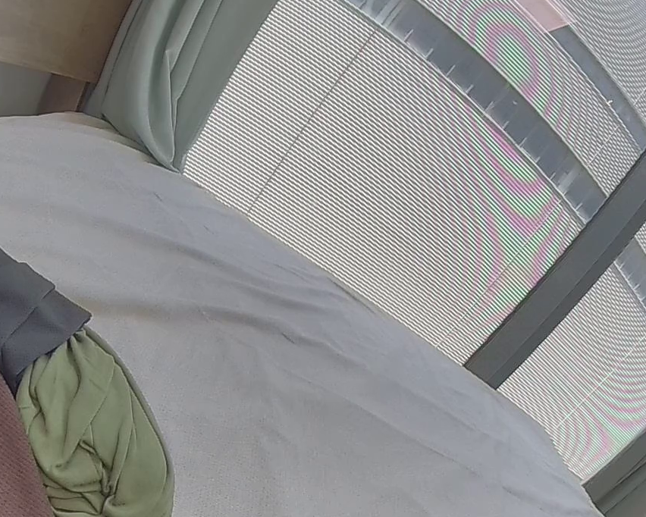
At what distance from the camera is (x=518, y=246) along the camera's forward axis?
4.492ft

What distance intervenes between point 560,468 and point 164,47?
1649mm

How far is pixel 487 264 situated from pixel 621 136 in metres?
0.74

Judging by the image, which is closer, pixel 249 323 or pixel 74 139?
pixel 249 323

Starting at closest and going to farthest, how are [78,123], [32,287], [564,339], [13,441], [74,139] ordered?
[13,441], [32,287], [74,139], [78,123], [564,339]

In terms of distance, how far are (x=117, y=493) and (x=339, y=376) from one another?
40.9 cm

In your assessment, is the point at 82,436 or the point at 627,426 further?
the point at 627,426

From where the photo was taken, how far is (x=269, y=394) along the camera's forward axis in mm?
401

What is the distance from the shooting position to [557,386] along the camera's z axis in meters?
1.42

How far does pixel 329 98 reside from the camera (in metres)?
1.15

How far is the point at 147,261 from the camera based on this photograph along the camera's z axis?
1.590 ft

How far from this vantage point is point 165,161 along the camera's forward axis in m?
1.01

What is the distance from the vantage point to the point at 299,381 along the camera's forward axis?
1.543 feet

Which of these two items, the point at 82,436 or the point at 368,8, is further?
the point at 368,8

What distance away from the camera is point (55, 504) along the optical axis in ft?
0.52

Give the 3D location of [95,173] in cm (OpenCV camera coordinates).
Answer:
(-39.4, -16.6, 64.6)

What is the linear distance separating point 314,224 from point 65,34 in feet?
2.75

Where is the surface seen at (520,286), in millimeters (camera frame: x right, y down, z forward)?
(748, 78, 1415)

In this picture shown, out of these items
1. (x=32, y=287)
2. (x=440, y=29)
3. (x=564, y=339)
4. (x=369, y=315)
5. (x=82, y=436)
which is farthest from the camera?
(x=564, y=339)

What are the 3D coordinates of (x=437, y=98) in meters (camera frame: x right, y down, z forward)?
(0.346, -0.500, 1.191)

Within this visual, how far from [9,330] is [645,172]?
179.4 cm

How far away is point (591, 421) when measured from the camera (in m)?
1.49

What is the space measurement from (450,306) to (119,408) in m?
1.32
